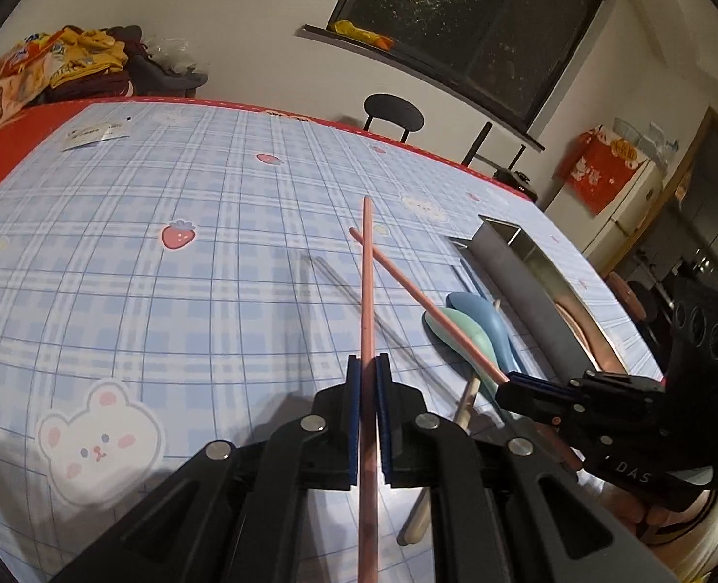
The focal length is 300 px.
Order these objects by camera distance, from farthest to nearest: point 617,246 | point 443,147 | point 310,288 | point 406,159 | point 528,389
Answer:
1. point 617,246
2. point 443,147
3. point 406,159
4. point 310,288
5. point 528,389

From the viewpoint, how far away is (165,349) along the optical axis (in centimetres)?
12.2

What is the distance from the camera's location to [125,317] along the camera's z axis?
0.396 feet

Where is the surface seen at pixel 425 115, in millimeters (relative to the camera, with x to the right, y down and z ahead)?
(310, -826, 1218)

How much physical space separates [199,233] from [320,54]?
1118mm

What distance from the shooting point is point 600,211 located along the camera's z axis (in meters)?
1.374

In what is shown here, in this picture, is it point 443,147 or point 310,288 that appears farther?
point 443,147

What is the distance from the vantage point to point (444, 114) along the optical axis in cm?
123.7

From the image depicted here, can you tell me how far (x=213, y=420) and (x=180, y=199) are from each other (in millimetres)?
169

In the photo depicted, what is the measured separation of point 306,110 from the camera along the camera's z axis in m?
1.054

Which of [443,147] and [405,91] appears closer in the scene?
[405,91]

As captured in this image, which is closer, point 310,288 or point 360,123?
point 310,288

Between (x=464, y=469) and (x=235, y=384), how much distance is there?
4.25 inches

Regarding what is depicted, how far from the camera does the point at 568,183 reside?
1572mm

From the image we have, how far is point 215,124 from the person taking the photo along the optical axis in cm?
31.1

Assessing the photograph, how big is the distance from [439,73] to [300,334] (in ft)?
5.016

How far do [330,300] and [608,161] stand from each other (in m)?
2.092

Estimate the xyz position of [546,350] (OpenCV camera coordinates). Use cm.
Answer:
(17.6, 5.6, 24.0)

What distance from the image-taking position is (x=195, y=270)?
6.33 inches

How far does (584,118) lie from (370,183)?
6.885ft

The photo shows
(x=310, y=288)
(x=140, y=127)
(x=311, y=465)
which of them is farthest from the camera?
(x=140, y=127)

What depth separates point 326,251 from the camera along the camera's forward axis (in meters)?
0.220

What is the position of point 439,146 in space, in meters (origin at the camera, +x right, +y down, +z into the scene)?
(0.405, -0.742, 1.371)
